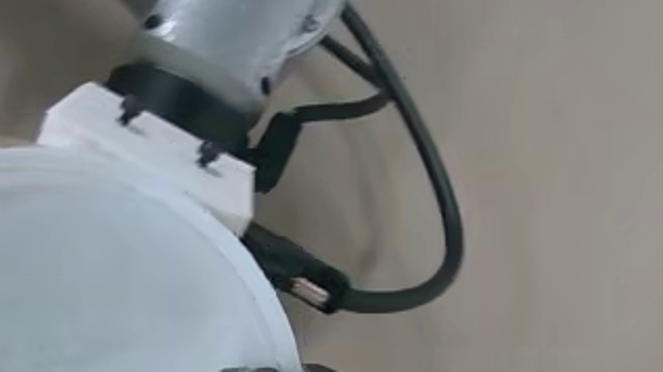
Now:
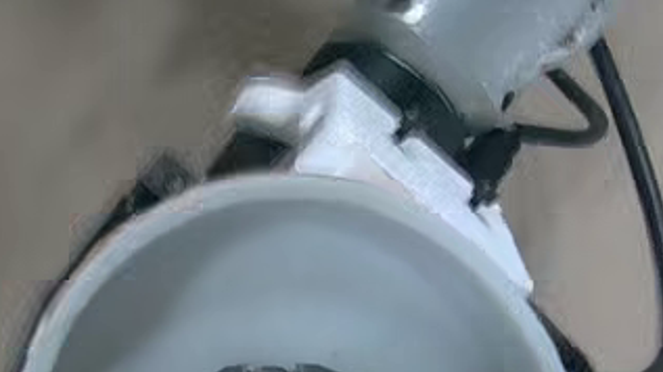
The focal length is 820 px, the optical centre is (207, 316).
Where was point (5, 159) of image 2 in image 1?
out of view
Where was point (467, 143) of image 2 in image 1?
[251, 133]
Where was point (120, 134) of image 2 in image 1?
out of view
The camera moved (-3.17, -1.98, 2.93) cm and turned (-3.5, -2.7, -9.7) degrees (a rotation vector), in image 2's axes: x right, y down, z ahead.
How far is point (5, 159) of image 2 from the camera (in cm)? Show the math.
Same point in image 1: out of view, so can't triangulate
Depth by eye ~ 23.0 cm
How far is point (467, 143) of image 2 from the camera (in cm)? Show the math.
Same point in image 1: (251, 133)
Lens distortion: small
With the camera's turn undone = (251, 133) rotated by (3.5, 2.7, 9.7) degrees = (326, 92)
Disparity in x = 326 - 467 = -141 px
Pixels from centre = 326 - 207 = 119 px
Depth = (focal length * move right - pixels from centre * move ahead) / disparity = (820 * (-3.17) - 119 * 2.93) / (-141) = (-2599.4 - 348.67) / (-141) = -2948.07 / (-141) = 20.9 cm
